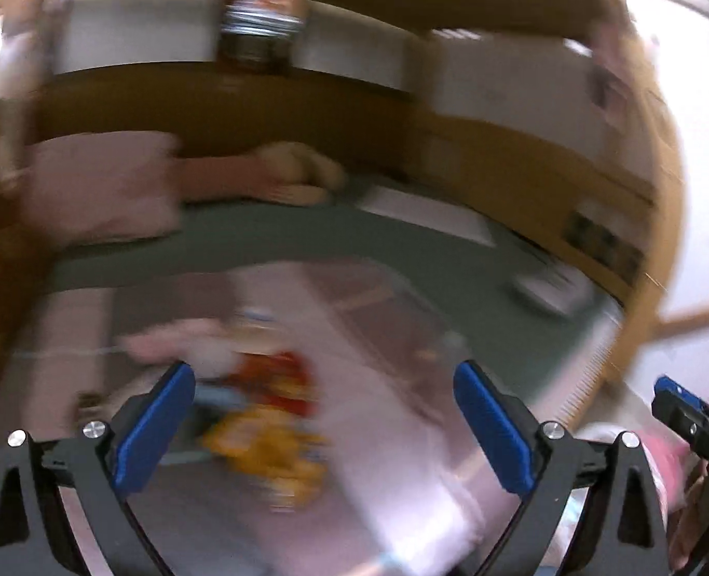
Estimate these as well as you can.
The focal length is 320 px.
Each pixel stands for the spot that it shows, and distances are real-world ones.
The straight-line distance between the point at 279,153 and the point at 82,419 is 42.3 inches.
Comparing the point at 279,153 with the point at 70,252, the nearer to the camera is the point at 70,252.
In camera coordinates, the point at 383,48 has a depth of 54.4 inches.
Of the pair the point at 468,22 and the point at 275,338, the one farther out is the point at 468,22.
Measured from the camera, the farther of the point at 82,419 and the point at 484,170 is the point at 484,170.
